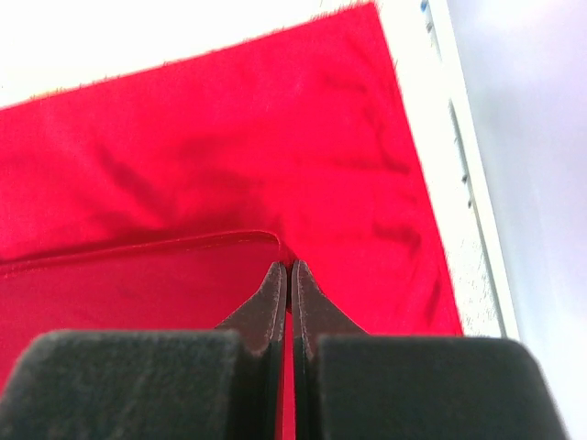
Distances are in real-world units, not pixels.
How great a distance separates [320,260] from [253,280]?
0.045m

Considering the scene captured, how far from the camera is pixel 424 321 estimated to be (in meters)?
0.251

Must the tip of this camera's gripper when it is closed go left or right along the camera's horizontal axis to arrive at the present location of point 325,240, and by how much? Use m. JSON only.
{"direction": "right", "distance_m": 0.021}

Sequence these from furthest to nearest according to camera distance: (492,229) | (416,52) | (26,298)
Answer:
(492,229), (416,52), (26,298)

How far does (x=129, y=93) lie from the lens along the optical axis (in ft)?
0.626

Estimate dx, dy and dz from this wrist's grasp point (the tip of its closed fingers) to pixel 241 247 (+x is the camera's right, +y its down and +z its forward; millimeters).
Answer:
(-29, -5, 59)

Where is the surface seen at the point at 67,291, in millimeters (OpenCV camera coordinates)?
(-123, 37, 195)

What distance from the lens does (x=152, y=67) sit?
0.191m

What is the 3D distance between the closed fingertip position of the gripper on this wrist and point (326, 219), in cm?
8.1

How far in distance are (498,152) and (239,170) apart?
0.188 meters

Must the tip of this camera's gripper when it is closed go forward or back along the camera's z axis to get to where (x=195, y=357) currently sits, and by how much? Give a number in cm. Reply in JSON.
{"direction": "back", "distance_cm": 11.7}

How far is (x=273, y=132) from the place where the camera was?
20.9 cm

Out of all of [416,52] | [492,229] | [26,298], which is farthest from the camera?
[492,229]

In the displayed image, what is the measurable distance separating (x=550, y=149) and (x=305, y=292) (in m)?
0.203

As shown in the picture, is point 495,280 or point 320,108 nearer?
point 320,108

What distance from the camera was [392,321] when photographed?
246 mm

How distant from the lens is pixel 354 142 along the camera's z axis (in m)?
0.219

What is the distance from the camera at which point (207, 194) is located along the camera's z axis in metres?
0.206

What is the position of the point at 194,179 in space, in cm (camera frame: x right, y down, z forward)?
(-5.6, -2.5, 20.4)

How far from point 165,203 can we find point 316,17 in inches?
5.38

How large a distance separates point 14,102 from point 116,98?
0.049m

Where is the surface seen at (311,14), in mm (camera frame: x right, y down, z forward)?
(10, -120, 204)

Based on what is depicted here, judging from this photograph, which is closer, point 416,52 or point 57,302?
point 57,302

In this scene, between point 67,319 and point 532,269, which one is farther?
point 532,269

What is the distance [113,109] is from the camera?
0.190 m

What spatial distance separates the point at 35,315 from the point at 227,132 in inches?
5.72

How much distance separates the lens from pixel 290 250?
0.218m
